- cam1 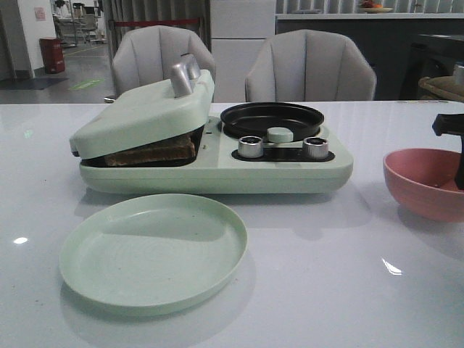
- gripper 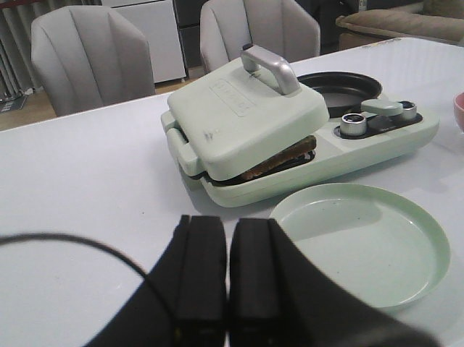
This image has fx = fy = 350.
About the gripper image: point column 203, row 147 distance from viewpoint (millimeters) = 419
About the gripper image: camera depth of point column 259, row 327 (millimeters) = 76
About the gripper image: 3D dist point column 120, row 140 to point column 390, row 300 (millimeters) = 547
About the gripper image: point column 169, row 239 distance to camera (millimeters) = 435
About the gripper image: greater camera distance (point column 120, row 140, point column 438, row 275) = point column 120, row 140
